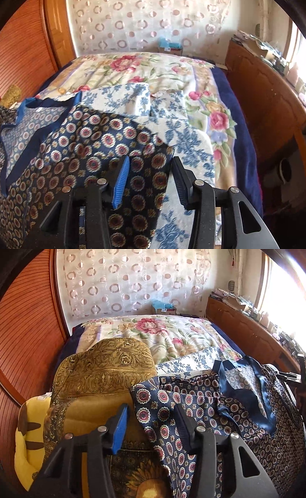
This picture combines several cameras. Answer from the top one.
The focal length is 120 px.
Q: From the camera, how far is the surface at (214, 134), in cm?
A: 47.2 cm.
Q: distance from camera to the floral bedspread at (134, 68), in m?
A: 0.799 m.
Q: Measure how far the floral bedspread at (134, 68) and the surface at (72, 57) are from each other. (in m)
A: 1.613 m.
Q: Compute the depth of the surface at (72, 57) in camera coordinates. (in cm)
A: 153.2 cm.
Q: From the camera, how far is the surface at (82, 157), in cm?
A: 11.2 cm.
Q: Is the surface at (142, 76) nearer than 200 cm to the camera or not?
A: Yes.
